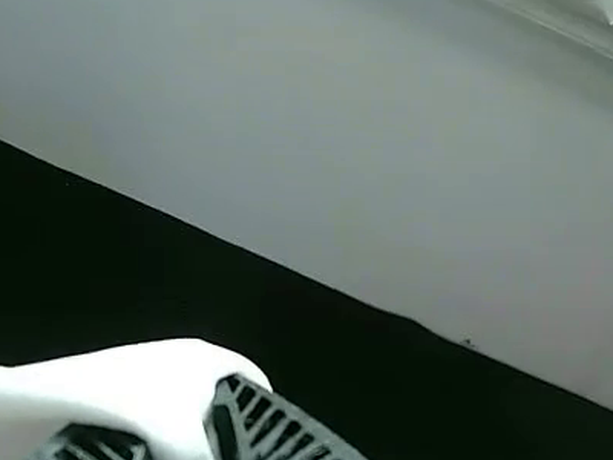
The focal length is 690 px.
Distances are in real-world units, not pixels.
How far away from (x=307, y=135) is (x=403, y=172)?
0.070 meters

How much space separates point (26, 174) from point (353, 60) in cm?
25.2

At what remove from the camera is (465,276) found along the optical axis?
529 mm

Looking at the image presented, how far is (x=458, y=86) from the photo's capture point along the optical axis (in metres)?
0.442

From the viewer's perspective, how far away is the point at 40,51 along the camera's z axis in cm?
45.1

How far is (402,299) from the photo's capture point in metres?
0.547

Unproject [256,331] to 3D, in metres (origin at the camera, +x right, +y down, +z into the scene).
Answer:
(-0.034, 0.071, 0.482)

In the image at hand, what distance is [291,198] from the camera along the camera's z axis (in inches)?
19.92

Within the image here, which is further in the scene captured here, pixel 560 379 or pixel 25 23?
pixel 560 379

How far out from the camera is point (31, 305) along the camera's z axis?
16.76 inches

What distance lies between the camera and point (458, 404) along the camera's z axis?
1.648 feet

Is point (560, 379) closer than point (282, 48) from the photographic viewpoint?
No

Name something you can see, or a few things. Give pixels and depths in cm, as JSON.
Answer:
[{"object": "pale wall", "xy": [360, 134], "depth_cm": 47.0}]

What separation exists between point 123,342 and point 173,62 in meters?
0.184

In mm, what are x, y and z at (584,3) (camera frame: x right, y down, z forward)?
(149, -122, 404)

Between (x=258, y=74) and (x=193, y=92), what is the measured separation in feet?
0.151

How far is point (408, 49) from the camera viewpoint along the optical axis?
432 mm
